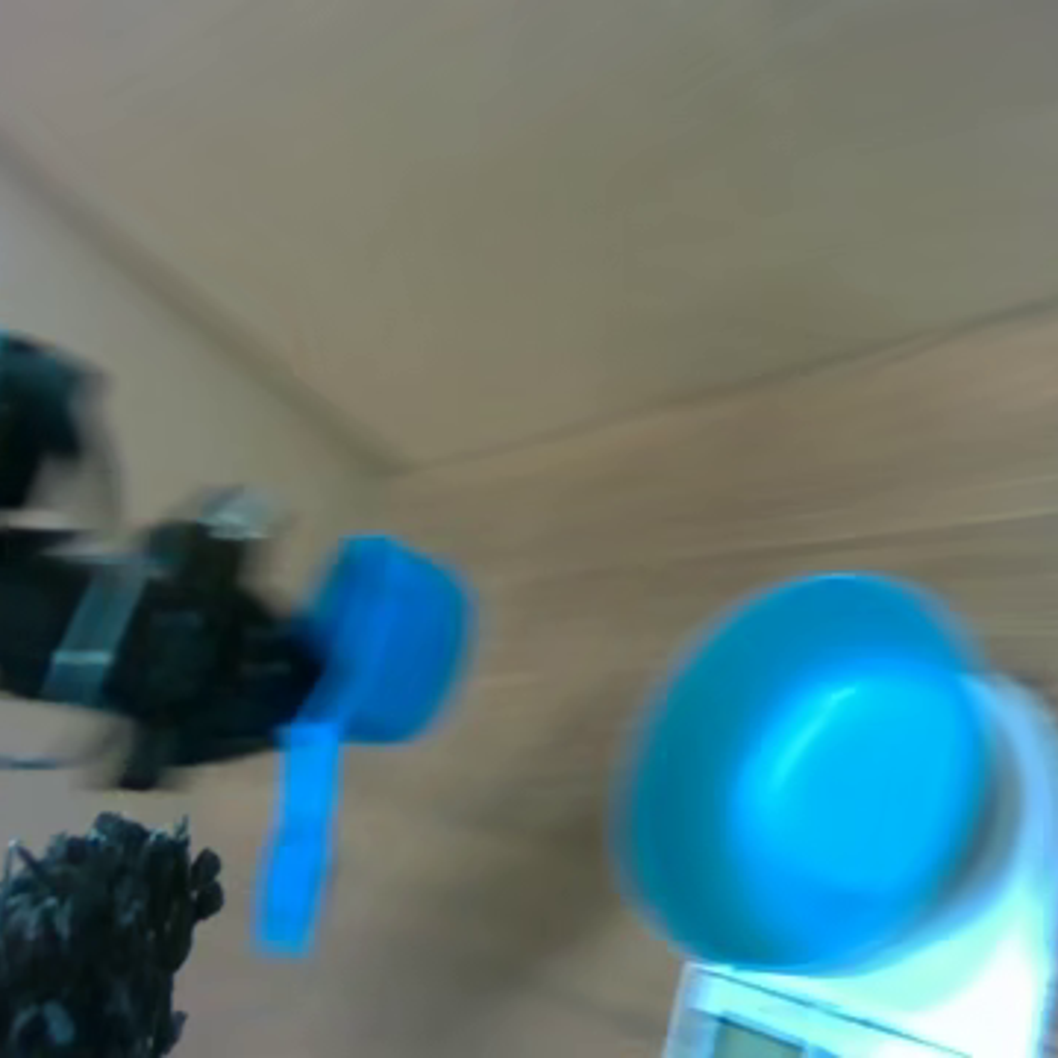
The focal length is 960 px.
Would nudging the camera rightward bring the white scale near (950, 1000) closer to the middle of the view?
Answer:
Yes.
Imagine arms parked at each side of the frame. Which arm, right or left, would need to stretch less to reach the white scale near (950, 1000)?
Answer:
Right.
